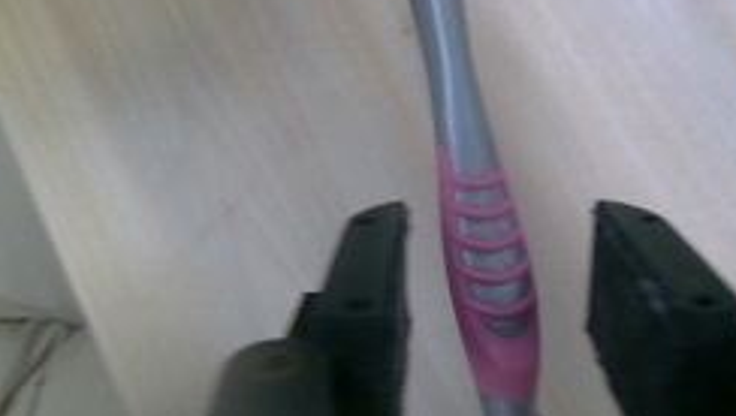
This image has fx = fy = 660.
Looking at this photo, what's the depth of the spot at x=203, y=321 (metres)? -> 0.225 m.
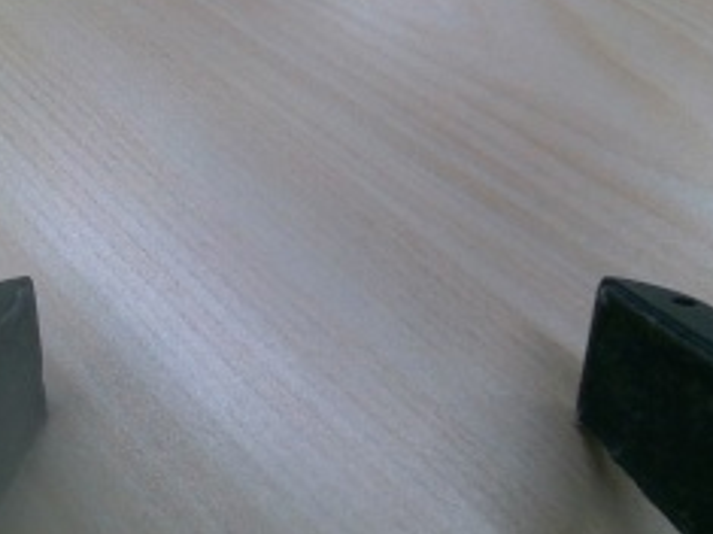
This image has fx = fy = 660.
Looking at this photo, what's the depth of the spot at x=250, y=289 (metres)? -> 0.111 m.
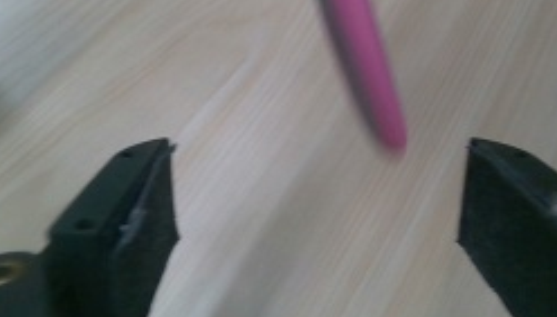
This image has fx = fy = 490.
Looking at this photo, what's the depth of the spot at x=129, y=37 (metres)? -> 0.203 m.
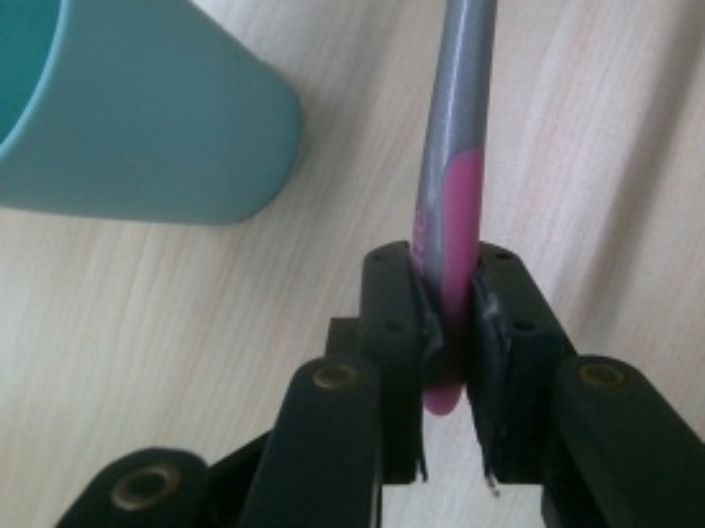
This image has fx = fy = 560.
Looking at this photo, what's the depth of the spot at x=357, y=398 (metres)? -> 0.066 m.
